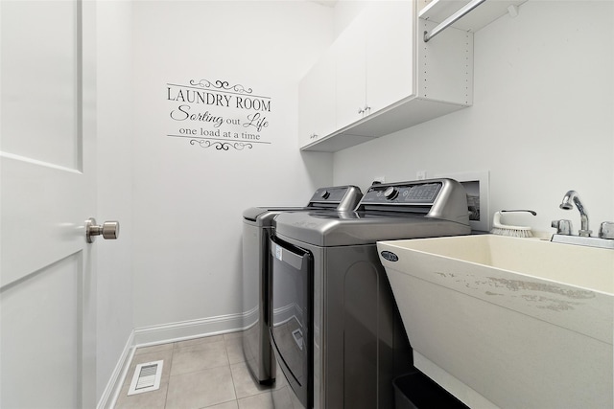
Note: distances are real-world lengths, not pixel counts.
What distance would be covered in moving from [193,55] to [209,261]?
5.55ft

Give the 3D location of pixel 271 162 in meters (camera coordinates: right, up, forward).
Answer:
(-0.31, 0.38, 2.46)

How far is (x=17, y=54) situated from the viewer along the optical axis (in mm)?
467

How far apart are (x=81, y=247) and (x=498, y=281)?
97cm

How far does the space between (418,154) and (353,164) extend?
2.47 ft

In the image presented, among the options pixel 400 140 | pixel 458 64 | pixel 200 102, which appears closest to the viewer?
pixel 458 64

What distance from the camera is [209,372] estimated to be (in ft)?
5.74

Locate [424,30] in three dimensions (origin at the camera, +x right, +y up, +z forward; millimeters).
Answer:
(530, 787, 1239)

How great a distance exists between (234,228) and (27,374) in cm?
188

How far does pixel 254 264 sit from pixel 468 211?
118 centimetres

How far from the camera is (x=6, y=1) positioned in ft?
1.43

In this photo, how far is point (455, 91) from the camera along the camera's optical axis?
132 cm

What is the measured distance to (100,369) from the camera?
1.31 metres

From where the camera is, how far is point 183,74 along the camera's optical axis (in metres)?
2.20

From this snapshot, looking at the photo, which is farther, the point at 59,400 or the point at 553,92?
the point at 553,92

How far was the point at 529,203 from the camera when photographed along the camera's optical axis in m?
1.13

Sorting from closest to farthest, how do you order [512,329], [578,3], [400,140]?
[512,329] → [578,3] → [400,140]

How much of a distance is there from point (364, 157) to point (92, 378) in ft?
6.57

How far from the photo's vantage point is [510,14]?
1.17m

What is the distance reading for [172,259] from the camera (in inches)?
85.7

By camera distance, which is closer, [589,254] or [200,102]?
[589,254]

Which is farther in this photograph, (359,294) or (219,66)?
(219,66)

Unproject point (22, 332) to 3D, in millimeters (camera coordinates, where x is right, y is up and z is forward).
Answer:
(-480, -217, 464)
